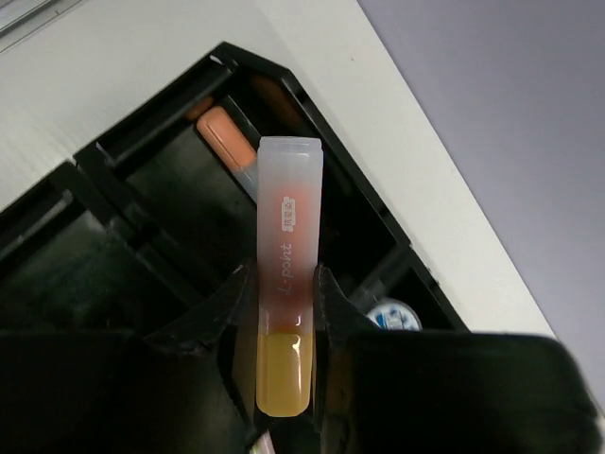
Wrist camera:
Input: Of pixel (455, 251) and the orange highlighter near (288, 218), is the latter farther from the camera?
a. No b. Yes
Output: a
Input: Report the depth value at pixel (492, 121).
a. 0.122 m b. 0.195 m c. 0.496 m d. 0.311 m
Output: d
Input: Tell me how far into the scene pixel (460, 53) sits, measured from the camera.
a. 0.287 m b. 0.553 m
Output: a
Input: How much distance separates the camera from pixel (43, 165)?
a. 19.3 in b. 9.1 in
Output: b
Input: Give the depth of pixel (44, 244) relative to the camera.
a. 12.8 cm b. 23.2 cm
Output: b
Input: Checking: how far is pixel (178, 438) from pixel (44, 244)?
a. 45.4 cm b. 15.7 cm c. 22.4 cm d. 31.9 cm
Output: c
